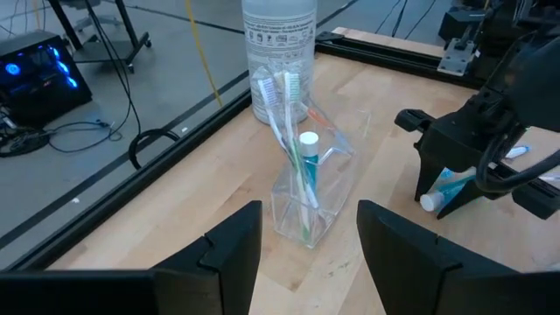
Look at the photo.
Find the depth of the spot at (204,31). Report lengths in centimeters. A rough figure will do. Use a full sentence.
The depth of the spot at (204,31) is 308 centimetres.
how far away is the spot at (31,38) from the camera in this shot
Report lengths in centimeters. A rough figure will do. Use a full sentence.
The image puts the spot at (31,38) at a depth of 184 centimetres.
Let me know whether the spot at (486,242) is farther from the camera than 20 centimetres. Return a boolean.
true
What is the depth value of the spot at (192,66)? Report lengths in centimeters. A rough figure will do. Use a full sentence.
The spot at (192,66) sits 253 centimetres from the camera.
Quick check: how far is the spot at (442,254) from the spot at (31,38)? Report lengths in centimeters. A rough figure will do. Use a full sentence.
The vector from the spot at (442,254) to the spot at (31,38) has a length of 258 centimetres.
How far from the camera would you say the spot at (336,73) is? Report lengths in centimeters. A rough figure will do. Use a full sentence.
From where the picture was taken, the spot at (336,73) is about 62 centimetres away.
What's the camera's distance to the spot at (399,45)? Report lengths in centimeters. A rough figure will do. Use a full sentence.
The range from the camera to the spot at (399,45) is 70 centimetres.
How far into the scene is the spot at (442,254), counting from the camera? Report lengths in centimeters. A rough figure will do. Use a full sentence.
The camera sees the spot at (442,254) at a depth of 6 centimetres.
